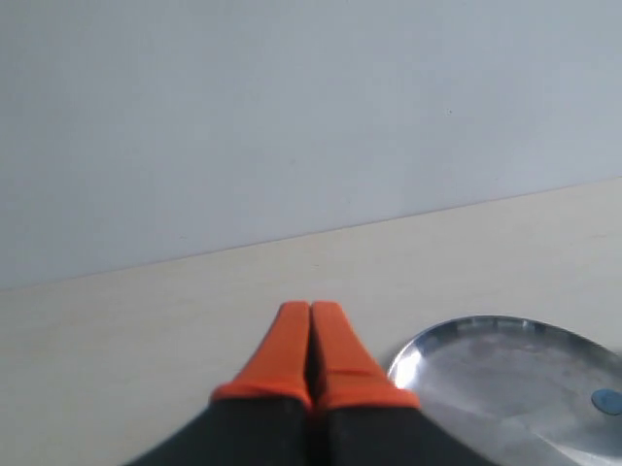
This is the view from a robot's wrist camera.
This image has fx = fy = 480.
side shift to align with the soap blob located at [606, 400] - Right: 27.3cm
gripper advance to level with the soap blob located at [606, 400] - 25.5cm
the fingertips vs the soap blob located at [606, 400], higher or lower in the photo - Higher
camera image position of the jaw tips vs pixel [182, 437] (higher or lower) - Higher
